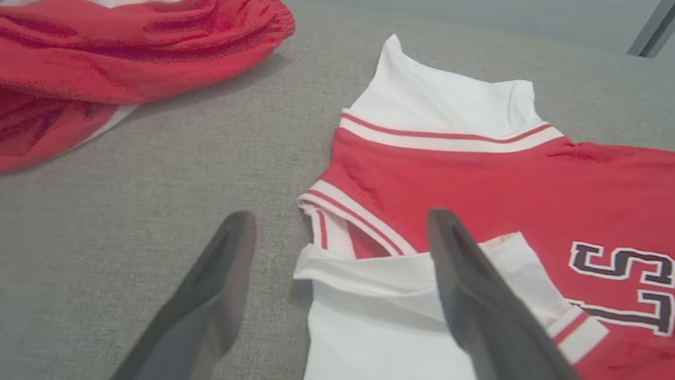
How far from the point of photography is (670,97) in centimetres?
39.6

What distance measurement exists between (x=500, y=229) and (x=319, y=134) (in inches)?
4.93

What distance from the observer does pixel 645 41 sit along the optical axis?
0.79 meters

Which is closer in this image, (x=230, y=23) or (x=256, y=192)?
(x=256, y=192)

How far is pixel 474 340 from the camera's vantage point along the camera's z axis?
0.08 m

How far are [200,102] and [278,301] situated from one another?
150 millimetres

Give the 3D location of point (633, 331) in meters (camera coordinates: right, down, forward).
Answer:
(0.150, 0.072, 0.212)

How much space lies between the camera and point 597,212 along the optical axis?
0.873 ft

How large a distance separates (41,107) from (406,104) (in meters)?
0.22

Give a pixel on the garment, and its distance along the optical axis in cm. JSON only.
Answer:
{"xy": [667, 208], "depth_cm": 27.8}

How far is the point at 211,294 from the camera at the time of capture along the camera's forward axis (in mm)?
79

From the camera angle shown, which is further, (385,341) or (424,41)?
(424,41)

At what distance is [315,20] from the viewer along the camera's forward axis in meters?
0.40

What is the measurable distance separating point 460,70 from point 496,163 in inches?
4.64

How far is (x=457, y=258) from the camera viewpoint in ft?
0.28

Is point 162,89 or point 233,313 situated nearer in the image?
point 233,313

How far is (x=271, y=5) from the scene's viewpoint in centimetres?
30.0

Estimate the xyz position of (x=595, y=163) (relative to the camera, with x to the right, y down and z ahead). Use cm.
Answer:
(18.0, -1.8, 29.6)
